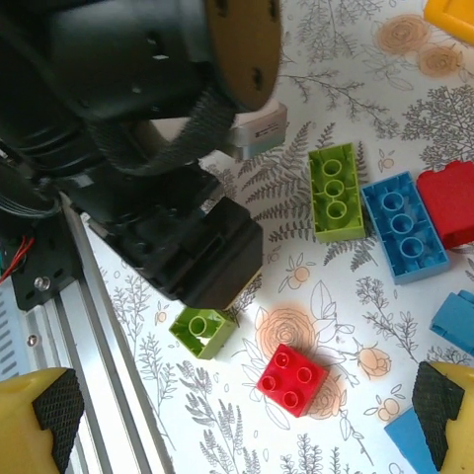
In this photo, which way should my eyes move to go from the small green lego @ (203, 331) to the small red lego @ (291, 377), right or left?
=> Right
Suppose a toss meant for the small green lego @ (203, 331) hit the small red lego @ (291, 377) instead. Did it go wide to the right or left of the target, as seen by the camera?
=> Right
